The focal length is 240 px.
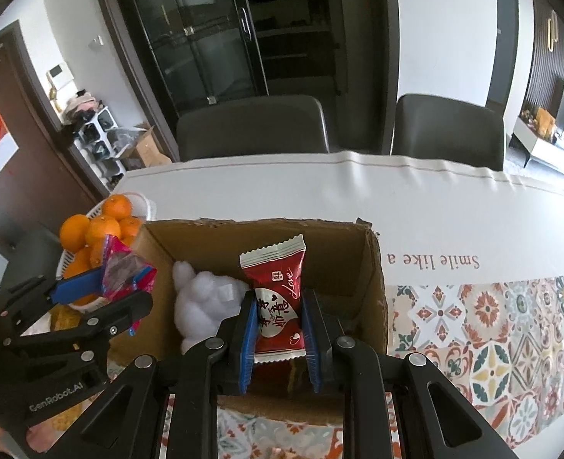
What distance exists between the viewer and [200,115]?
50.0 centimetres

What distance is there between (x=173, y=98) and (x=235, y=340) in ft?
5.581

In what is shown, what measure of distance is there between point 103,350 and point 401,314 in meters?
0.315

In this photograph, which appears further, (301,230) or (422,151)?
(422,151)

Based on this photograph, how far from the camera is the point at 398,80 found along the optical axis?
937 mm

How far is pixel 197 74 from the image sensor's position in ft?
3.825

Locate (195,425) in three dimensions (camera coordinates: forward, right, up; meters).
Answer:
(0.040, -0.021, -0.047)

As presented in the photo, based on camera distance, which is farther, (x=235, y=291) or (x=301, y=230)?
(x=235, y=291)

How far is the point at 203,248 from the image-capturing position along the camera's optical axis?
244 mm

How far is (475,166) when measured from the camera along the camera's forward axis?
17.93 inches

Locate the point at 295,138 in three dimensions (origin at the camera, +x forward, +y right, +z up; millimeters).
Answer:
(491, 30, 198)

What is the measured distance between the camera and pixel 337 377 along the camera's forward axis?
0.208 ft

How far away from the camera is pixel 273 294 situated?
0.353 feet

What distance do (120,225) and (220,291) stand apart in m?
0.276

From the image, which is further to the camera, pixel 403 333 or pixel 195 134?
pixel 195 134

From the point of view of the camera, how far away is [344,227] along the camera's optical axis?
18.8 centimetres

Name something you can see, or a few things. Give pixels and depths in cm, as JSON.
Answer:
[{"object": "white fluffy toy", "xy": [206, 299], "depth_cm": 23.0}, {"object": "red candy packet", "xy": [277, 290], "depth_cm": 10.8}]

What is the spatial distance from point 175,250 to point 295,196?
0.787ft
